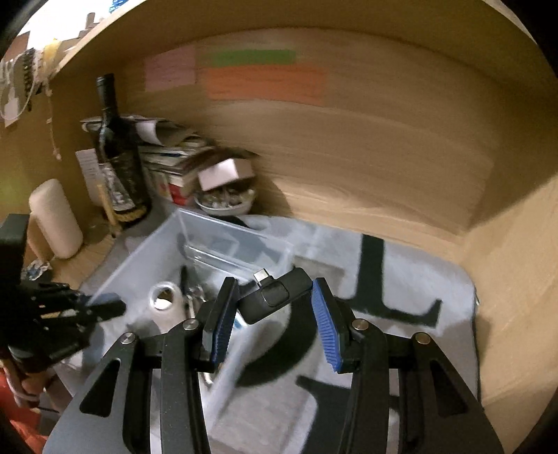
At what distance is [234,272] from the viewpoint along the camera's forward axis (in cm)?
28.5

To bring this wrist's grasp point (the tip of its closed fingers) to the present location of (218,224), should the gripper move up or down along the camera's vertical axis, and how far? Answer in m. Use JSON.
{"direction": "up", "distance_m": 0.046}

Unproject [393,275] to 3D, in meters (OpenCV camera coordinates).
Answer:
(0.181, 0.064, 0.286)

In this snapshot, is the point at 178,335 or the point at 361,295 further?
the point at 361,295

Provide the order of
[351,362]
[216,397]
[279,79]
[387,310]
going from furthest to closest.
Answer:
[279,79], [387,310], [216,397], [351,362]

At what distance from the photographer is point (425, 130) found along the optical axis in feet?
0.785

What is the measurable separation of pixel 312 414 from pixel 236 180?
1.159 feet

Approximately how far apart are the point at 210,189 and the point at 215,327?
1.021ft

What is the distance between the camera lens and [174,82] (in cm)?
31.8

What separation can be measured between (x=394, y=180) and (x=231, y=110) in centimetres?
30.5

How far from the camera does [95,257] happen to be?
0.295 meters

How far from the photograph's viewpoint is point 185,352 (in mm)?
61

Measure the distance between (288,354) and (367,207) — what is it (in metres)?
0.276

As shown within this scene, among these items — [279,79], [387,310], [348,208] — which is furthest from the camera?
[348,208]

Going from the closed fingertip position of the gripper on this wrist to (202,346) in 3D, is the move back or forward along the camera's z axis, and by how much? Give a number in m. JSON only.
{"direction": "back", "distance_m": 0.060}

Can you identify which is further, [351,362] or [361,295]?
[361,295]

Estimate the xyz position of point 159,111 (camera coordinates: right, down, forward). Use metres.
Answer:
(-0.249, -0.264, 0.370)

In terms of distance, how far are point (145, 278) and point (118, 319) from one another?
0.242 feet

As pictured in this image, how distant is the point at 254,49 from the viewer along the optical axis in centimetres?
24.9

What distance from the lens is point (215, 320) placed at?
0.265 feet

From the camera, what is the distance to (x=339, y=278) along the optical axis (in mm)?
285

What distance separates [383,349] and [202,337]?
0.224 ft

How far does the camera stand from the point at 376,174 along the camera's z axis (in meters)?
0.316

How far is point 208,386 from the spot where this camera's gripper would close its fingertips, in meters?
0.127

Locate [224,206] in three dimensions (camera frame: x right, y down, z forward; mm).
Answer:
(-79, -42, 338)

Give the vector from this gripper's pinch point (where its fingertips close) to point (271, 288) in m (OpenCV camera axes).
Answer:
(-0.002, -0.003, -0.005)
